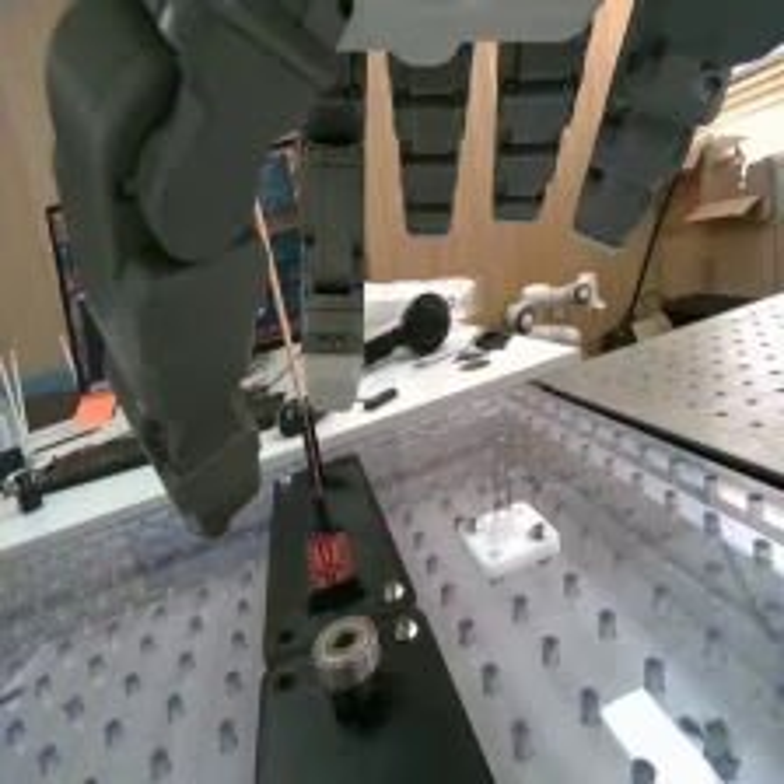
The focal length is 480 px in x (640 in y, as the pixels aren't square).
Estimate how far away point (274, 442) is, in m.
0.754
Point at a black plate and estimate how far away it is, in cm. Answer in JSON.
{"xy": [397, 708], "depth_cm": 16.0}
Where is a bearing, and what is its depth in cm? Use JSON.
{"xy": [348, 652], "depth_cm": 16.3}
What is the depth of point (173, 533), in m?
0.355
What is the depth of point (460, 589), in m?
0.220
